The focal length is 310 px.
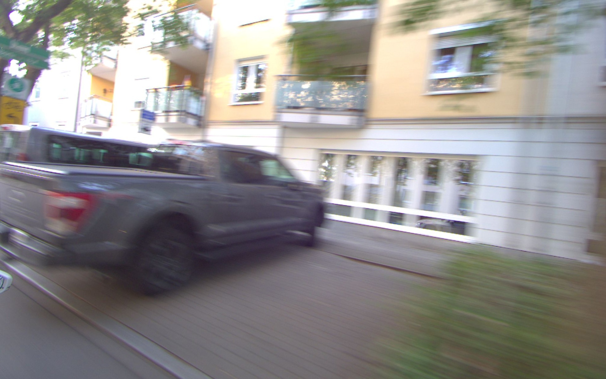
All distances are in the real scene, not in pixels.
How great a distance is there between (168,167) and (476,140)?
671 centimetres

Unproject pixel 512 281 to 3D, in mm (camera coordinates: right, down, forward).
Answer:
(2651, 1029, 3968)

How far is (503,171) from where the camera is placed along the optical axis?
7033 millimetres

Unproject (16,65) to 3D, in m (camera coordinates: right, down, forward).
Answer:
(-7.01, -3.10, 7.59)

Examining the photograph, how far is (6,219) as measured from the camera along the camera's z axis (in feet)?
11.6

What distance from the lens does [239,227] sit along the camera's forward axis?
15.6 feet

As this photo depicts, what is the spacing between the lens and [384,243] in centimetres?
818

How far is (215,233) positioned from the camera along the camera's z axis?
4.29 metres

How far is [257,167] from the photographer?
206 inches

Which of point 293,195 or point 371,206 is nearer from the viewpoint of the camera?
point 293,195

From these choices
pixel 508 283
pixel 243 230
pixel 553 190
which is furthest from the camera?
pixel 553 190

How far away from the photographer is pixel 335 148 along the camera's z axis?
30.2 ft

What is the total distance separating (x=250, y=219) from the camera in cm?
494

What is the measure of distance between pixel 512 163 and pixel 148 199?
7.30 m

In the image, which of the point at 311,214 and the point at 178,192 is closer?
the point at 178,192

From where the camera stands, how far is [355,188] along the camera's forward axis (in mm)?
9293

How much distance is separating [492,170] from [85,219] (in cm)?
770

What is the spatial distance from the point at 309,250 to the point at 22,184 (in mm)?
4714

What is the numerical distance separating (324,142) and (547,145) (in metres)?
5.36

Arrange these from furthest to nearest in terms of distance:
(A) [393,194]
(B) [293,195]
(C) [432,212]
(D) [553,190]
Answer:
(A) [393,194], (C) [432,212], (D) [553,190], (B) [293,195]

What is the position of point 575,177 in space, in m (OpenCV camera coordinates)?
(5.57, -0.40, 6.41)

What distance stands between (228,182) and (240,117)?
7.28 meters
